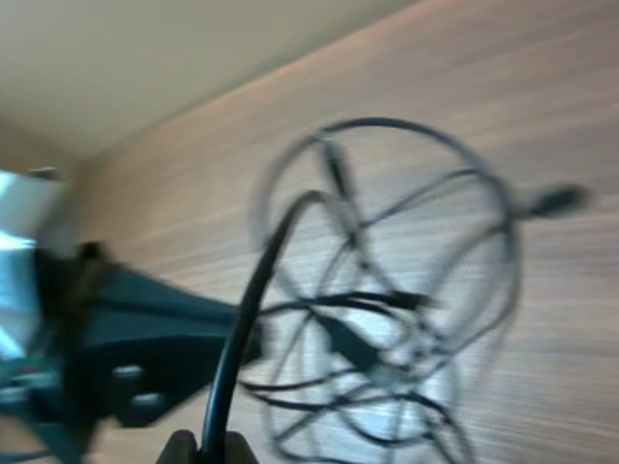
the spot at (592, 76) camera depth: 16.5 inches
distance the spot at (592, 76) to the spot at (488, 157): 3.2 inches
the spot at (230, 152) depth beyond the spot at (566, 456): 13.8 inches
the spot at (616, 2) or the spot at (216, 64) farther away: The spot at (216, 64)
